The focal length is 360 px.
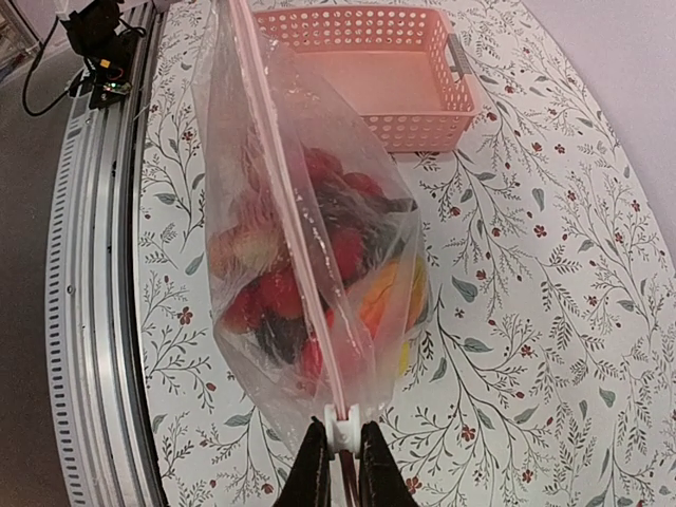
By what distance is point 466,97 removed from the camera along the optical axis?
35.7cm

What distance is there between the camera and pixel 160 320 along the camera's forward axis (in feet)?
1.154

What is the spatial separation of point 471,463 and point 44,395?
1.636ft

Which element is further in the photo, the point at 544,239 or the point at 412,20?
the point at 412,20

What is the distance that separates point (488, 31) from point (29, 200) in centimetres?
80.2

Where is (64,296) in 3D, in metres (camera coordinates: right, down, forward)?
(-0.345, 0.057, 0.359)

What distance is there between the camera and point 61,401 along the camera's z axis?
0.316 metres

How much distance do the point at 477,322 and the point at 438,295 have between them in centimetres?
5.1

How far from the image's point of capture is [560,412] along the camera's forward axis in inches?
12.31

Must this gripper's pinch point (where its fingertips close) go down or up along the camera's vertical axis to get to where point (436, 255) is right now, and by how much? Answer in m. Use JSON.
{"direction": "up", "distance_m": 0.048}

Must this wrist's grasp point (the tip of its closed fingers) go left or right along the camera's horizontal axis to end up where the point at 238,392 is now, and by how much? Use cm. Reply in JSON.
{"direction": "left", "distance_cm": 10.2}

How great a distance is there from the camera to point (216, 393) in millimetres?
328

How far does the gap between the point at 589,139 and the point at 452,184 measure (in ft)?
0.848

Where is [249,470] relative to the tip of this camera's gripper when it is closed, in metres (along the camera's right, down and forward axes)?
(-0.090, 0.164, 0.208)

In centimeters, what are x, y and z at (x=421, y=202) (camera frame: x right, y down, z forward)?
(9.2, -5.5, 39.4)

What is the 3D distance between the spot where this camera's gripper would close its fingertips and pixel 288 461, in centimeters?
26.5

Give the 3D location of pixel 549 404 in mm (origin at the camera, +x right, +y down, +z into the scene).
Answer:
(225, 164, 317)

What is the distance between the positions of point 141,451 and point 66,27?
59.4cm

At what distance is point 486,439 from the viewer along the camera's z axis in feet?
1.011

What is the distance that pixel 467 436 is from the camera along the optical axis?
1.019 feet

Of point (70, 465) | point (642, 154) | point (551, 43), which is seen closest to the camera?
point (70, 465)

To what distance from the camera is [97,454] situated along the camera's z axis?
0.298 metres

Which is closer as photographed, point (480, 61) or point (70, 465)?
point (70, 465)

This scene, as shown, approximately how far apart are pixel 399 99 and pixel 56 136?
546mm

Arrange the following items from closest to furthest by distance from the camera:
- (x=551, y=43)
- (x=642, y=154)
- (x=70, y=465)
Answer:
1. (x=70, y=465)
2. (x=642, y=154)
3. (x=551, y=43)

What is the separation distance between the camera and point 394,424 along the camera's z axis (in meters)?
0.318
